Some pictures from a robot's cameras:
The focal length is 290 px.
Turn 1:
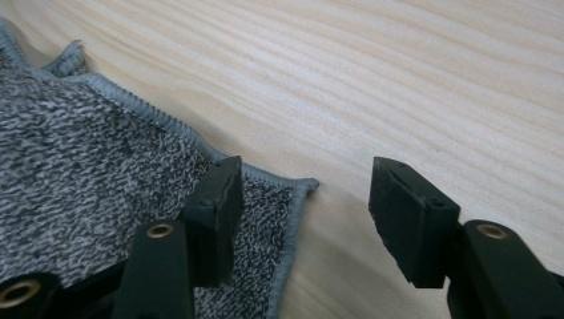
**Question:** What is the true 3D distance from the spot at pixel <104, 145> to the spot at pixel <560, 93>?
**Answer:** About 19.9cm

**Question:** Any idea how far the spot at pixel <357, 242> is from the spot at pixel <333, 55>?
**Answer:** About 9.2cm

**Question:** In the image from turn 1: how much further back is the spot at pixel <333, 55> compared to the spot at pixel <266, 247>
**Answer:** About 2.7cm

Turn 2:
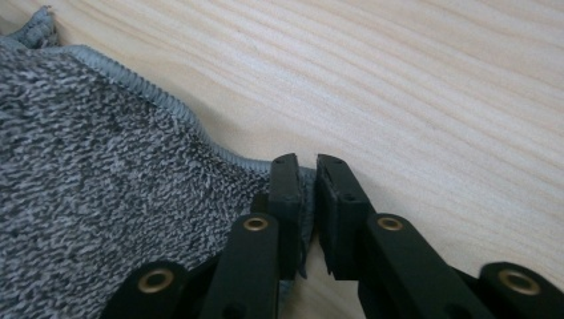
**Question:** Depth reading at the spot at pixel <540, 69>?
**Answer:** About 12.7cm

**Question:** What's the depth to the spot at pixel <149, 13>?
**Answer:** About 15.3cm

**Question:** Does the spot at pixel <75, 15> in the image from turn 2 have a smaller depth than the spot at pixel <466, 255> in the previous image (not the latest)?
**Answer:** No

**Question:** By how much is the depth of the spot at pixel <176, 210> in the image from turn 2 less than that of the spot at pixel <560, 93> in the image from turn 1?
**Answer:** 2.2cm

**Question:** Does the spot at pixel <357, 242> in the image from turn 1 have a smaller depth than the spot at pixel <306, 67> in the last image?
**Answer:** Yes

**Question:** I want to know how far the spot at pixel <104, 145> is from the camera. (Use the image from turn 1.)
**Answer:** About 12.0cm

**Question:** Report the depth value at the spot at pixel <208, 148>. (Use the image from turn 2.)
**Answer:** About 10.4cm

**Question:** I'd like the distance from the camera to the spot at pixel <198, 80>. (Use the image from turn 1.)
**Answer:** About 15.0cm

